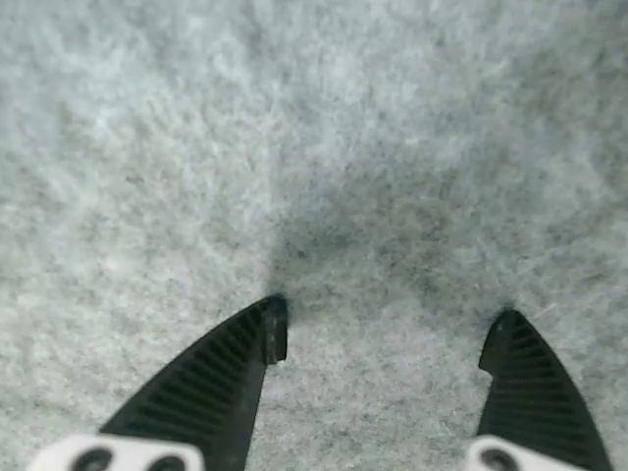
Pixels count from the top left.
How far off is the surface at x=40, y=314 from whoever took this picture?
approximately 12.6 cm
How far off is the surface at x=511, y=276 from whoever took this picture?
approximately 11.2 cm
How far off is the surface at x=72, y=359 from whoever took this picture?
approximately 13.3 cm
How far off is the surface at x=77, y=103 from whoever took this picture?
approximately 9.8 cm
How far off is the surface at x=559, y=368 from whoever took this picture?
approximately 9.5 cm
